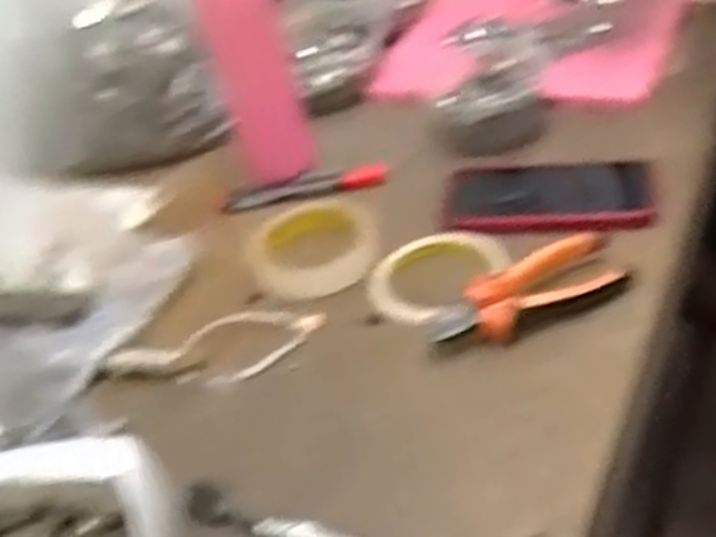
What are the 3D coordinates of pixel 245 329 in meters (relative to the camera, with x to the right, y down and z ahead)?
(-0.080, 0.044, 0.755)

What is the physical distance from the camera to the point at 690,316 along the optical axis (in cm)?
141.0

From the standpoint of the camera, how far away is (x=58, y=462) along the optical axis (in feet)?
1.875

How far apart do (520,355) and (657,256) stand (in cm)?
13.5

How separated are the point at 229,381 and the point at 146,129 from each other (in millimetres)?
330

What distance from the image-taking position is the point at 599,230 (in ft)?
2.457

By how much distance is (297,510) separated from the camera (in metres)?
0.610

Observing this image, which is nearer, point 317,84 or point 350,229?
point 350,229

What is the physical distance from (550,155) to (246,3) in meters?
0.274

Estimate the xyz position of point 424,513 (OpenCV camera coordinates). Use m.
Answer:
(0.038, 0.139, 0.593)

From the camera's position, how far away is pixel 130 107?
0.940 metres

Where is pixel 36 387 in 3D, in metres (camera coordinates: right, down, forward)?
(-0.212, 0.079, 0.708)

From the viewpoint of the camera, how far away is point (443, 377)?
67.4cm

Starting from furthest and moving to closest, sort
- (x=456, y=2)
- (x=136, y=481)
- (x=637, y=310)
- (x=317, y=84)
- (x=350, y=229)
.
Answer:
(x=456, y=2) > (x=317, y=84) > (x=350, y=229) > (x=637, y=310) > (x=136, y=481)

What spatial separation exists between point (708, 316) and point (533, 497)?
898 mm

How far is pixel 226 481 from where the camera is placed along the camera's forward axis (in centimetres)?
63.6

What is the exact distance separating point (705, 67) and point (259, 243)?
0.415 metres

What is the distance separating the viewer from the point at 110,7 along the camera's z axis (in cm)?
91.5

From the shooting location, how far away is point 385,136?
3.022ft

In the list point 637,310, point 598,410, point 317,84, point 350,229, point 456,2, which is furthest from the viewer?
point 456,2

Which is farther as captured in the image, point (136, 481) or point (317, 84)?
point (317, 84)

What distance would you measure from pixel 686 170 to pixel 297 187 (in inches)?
12.36

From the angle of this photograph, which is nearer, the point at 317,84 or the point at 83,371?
the point at 83,371
